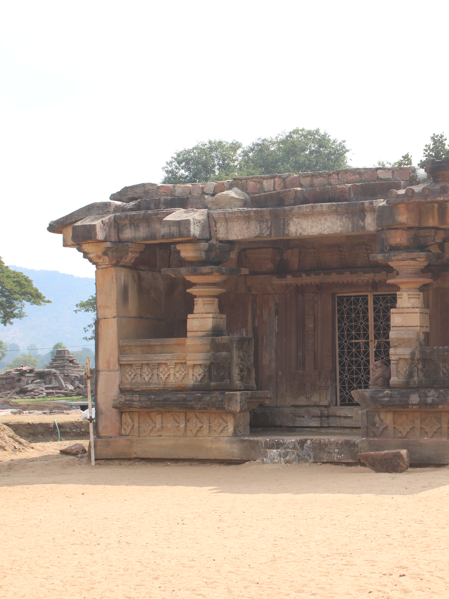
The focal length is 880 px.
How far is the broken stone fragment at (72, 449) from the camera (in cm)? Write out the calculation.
Endpoints: (60, 454), (85, 447)
Real size ≈ 37.0 cm
Size in pixels = √((85 − 60)² + (454 − 447)²) = 26 px
Depth = focal length × real size ÷ size in pixels = 880 × 37.0 ÷ 26 = 1252.3 cm
